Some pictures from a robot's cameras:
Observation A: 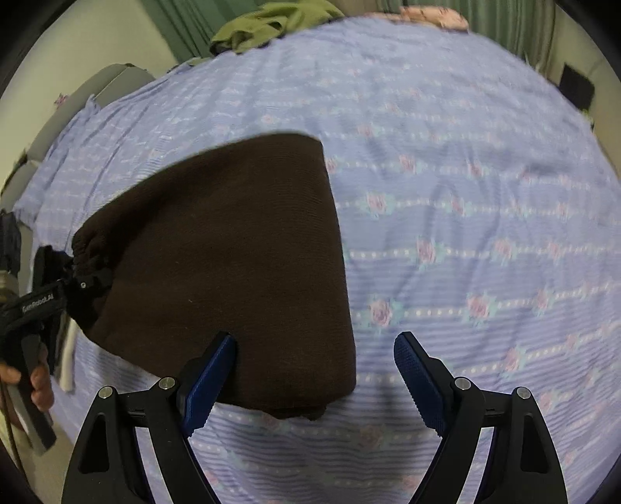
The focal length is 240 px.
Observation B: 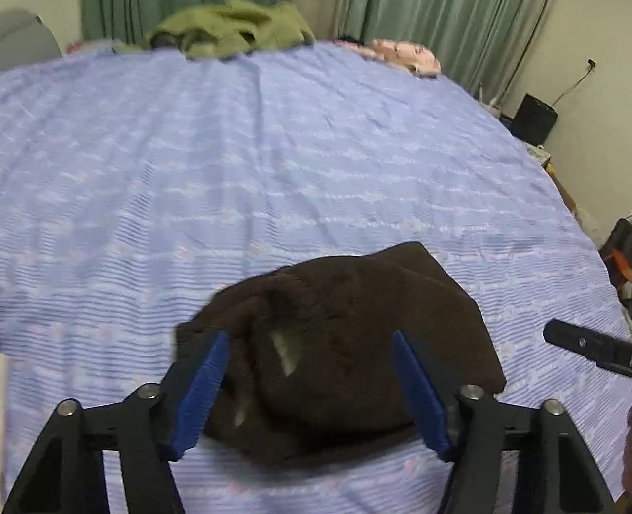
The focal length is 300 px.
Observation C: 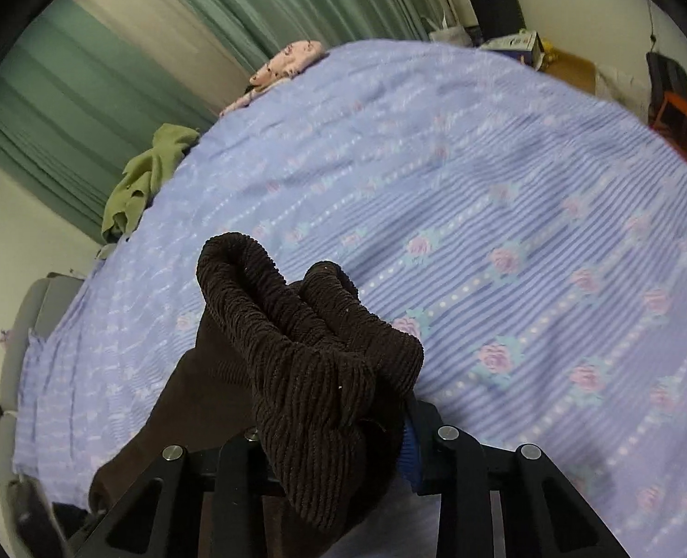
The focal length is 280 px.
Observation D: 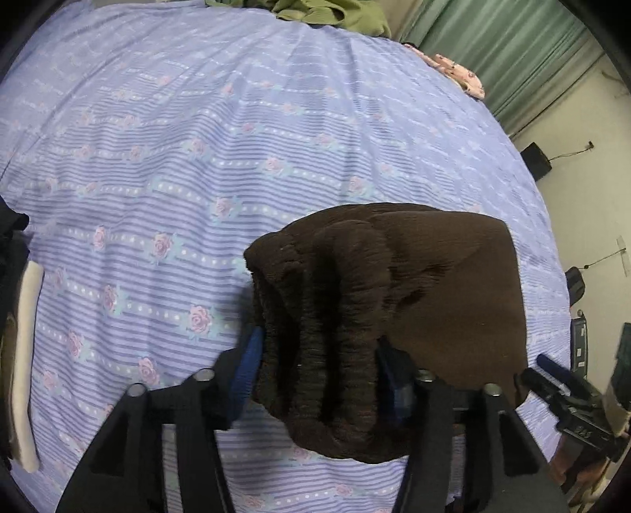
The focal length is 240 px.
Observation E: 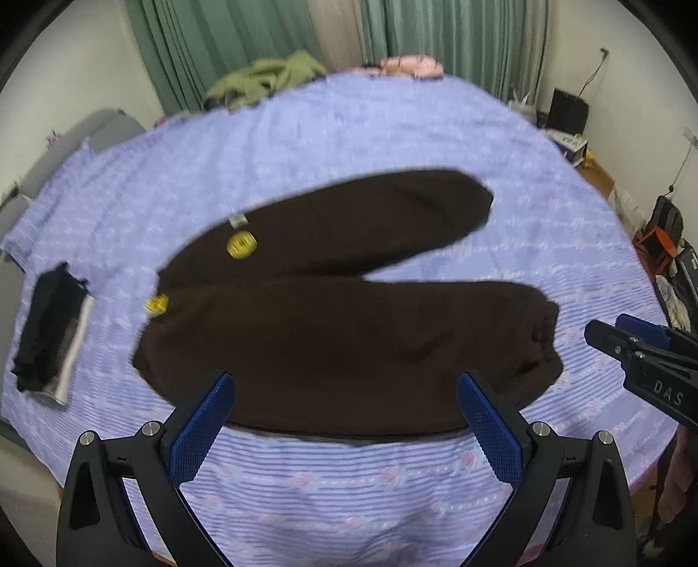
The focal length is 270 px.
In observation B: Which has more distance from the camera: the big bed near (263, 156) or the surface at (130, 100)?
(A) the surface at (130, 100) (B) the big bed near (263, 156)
A
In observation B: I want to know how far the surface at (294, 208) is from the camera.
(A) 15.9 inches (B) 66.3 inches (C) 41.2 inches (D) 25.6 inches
A
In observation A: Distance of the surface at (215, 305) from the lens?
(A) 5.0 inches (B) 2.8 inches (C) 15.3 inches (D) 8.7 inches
A
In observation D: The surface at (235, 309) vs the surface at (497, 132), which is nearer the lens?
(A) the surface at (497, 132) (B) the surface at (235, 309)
B
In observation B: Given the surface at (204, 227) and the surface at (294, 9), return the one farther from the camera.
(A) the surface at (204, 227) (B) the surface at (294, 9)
B
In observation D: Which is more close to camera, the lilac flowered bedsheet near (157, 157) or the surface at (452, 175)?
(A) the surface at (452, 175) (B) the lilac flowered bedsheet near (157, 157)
B
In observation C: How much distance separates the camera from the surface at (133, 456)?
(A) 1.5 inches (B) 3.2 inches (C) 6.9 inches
C
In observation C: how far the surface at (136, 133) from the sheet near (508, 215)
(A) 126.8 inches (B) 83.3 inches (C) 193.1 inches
B
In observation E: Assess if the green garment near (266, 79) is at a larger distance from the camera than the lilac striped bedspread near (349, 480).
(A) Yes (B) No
A
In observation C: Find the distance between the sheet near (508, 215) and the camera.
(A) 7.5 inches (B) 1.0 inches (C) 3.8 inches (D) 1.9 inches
A
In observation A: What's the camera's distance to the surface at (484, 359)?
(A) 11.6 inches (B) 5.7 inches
B
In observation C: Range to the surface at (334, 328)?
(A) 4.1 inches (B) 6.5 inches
A
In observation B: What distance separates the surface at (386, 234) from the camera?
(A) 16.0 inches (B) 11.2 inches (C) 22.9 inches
A
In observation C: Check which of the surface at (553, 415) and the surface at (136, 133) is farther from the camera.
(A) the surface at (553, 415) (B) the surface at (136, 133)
B
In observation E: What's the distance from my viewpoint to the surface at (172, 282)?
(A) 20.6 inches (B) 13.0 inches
B
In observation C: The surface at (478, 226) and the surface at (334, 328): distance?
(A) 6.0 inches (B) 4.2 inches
A
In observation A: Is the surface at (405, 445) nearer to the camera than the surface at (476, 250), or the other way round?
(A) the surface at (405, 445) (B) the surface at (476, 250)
A
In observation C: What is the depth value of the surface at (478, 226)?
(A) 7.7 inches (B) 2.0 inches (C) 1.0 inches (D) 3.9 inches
A
